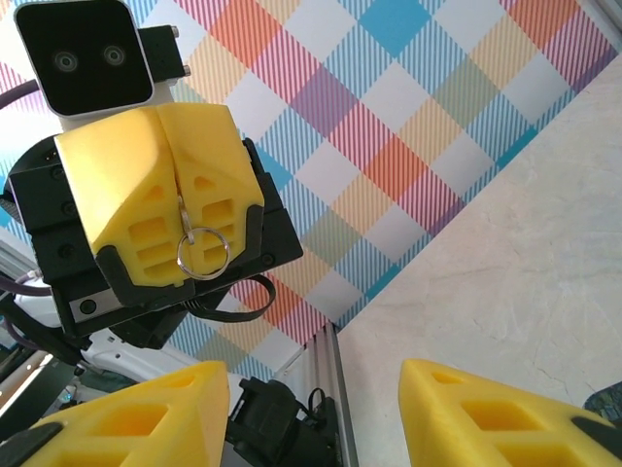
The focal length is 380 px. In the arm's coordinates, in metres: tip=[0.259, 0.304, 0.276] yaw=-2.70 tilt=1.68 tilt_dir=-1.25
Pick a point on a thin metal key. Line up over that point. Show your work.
Thin metal key: at (182, 210)
Going straight down, the gripper lands: below the picture
Offset right in the picture ≈ 0.004 m
Offset up in the picture ≈ 0.022 m
Picture right, in the arm's axes = (cos(yaw), sin(yaw)) = (cos(-2.70), sin(-2.70)) = (-0.904, -0.427)
Picture up, in the arm's axes = (-sin(yaw), cos(yaw)) = (0.427, -0.904)
Move = offset right × picture right + offset up × picture up = 0.004 × (-0.904, -0.427) + 0.022 × (0.427, -0.904) = (0.006, -0.022) m
Target = tip + move = (0.259, 0.304) + (0.006, -0.022) = (0.265, 0.282) m
Length of the move = √(0.006² + (-0.022)²) = 0.023 m
Already lined up (within 0.02 m)? 0.023 ≥ 0.02, so no
